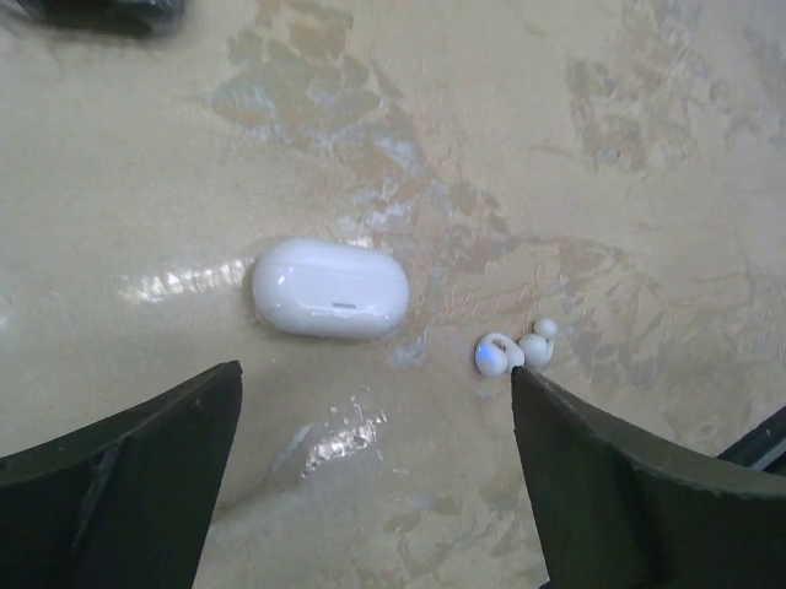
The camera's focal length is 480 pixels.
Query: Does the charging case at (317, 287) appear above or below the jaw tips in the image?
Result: Above
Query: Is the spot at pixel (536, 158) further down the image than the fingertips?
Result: No
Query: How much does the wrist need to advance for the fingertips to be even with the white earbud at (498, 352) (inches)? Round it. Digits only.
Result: 2
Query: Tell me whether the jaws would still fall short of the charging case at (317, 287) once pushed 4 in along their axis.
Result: No
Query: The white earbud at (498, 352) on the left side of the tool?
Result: No
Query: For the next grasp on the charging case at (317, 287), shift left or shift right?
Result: left
